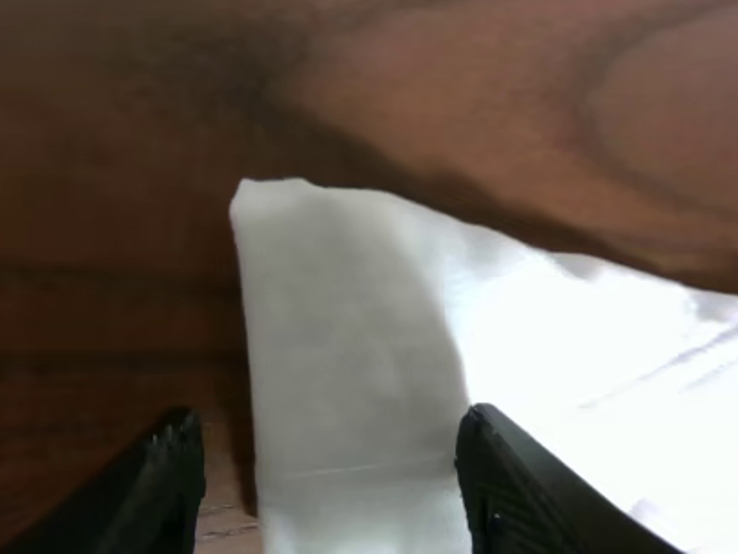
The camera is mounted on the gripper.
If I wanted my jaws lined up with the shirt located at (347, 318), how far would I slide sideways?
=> 0.4 cm to the right
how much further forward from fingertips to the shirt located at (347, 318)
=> 3.0 cm
